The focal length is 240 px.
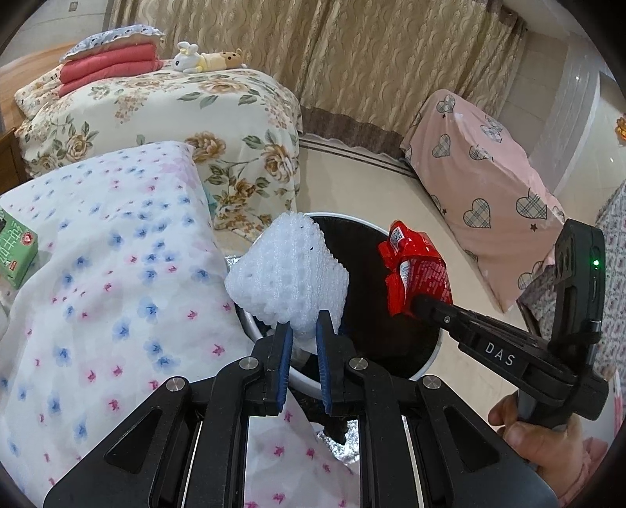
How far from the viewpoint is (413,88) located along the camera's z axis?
4.671ft

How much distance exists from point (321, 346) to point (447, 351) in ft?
2.979

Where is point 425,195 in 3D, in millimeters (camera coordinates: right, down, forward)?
(916, -459, 1587)

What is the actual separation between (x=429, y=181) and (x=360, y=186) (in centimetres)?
58.1

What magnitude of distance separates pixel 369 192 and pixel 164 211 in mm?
1315

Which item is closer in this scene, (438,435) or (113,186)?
(438,435)

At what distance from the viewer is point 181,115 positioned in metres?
0.617

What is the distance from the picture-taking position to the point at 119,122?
577mm

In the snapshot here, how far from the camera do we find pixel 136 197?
0.191m

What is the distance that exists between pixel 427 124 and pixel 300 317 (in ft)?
6.443

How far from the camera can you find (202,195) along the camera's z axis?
0.837ft

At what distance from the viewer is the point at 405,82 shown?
1394 millimetres

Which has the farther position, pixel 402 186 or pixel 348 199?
pixel 402 186

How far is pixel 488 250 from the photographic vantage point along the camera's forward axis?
1.045m

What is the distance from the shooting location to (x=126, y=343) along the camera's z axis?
0.112m

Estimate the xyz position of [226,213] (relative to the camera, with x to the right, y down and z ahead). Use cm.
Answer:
(-26.9, -15.8, 83.0)

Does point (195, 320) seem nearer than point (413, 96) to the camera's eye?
Yes
